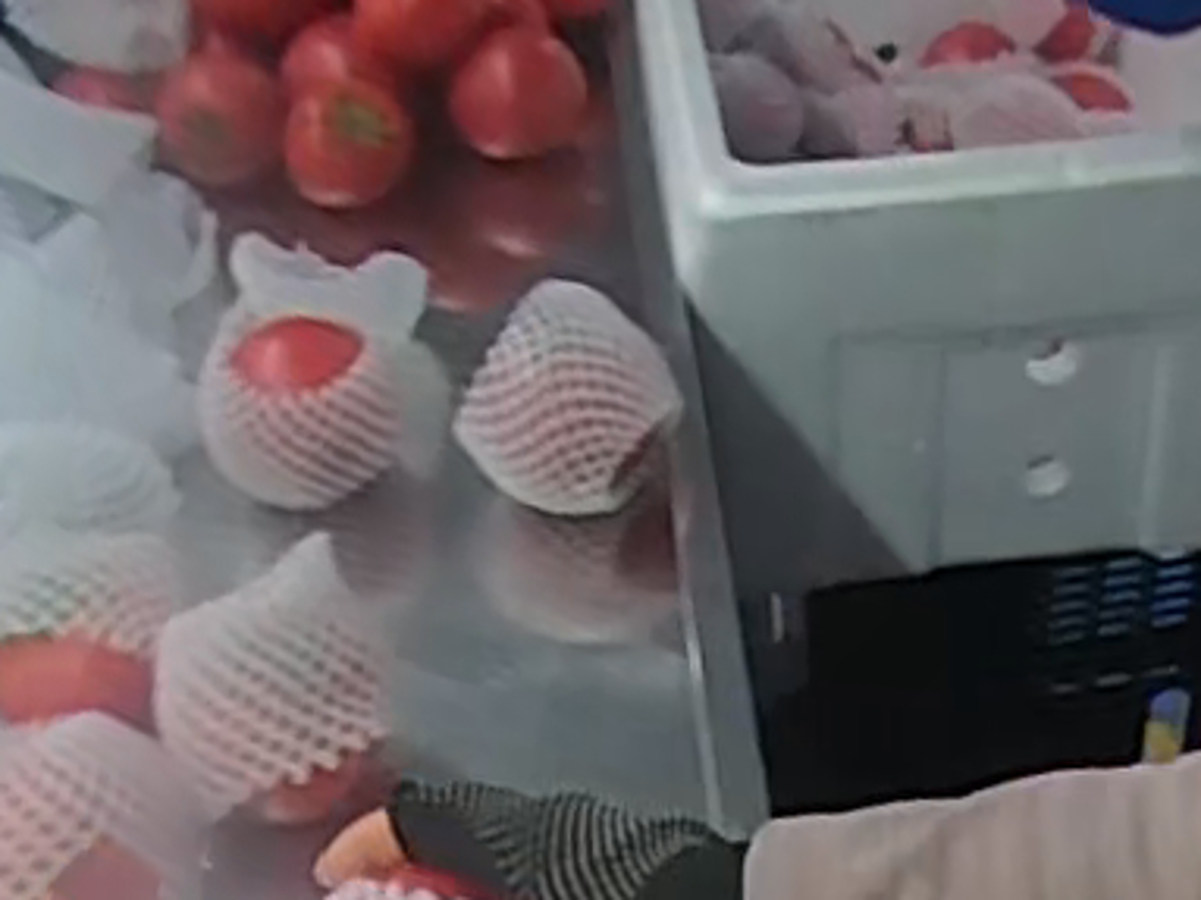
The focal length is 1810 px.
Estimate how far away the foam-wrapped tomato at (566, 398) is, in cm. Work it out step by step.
Opposite edges: (623, 311), (507, 496)
Actual size ≈ 9.1 cm
Size in the image = √((623 − 507)² + (496 − 311)²) = 218 px
Distance from the camera = focal length × actual size / size in the image = 1810 × 9.1 / 218 = 75.6 cm
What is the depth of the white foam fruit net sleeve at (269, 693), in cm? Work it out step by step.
Opposite edges: (305, 536), (303, 822)
Actual size ≈ 9.9 cm
Size in the image = √((305 − 303)² + (822 − 536)²) = 286 px
Distance from the camera = focal length × actual size / size in the image = 1810 × 9.9 / 286 = 62.7 cm
